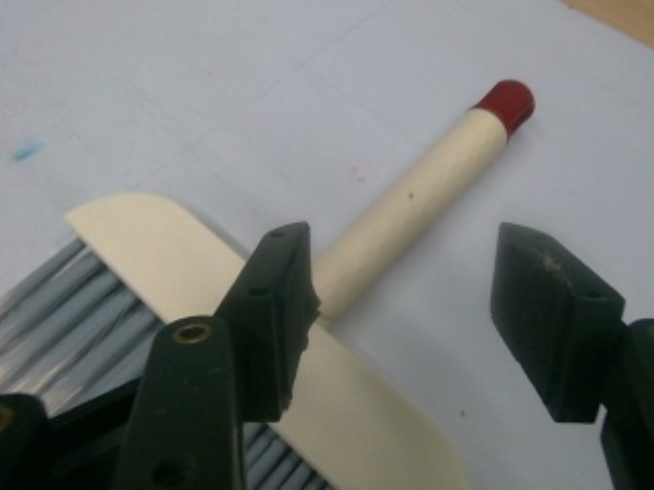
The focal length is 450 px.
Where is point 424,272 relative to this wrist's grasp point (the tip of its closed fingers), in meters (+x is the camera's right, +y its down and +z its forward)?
(0.020, 0.004, 0.063)

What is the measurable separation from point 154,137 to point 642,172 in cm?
22.6

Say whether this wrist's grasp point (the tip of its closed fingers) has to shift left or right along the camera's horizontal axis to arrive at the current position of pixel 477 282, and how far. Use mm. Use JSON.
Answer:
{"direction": "right", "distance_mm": 41}

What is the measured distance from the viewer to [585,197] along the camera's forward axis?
0.628 feet

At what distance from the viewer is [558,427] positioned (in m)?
0.148

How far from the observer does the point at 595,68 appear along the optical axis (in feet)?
0.756

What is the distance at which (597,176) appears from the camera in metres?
0.197

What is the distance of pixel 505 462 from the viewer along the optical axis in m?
0.143

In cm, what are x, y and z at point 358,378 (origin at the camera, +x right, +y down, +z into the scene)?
(1.0, 3.9, 13.1)

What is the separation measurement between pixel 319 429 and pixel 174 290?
0.062m

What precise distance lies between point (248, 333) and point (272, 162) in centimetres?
13.2

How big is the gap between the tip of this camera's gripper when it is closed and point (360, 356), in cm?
5.8

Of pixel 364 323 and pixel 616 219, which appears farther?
pixel 616 219

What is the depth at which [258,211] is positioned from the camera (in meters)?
0.185

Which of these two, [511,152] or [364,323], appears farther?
[511,152]

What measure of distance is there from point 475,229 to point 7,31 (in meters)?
0.243

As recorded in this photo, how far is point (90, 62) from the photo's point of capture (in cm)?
22.2

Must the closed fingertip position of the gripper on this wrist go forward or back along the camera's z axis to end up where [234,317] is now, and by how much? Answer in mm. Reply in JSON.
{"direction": "back", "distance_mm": 36}

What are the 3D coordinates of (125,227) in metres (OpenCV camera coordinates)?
(-0.067, -0.006, 0.155)

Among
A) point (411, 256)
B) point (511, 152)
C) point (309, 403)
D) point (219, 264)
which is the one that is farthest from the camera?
point (511, 152)

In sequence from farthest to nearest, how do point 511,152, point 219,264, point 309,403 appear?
point 511,152 → point 219,264 → point 309,403

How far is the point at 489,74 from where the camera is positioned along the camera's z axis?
0.226 meters

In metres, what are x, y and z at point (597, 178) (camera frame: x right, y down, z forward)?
(0.127, -0.031, 0.196)

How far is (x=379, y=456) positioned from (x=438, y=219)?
3.93 inches

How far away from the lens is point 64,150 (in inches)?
7.78

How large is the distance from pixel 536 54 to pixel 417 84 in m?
0.075

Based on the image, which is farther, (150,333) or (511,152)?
(511,152)
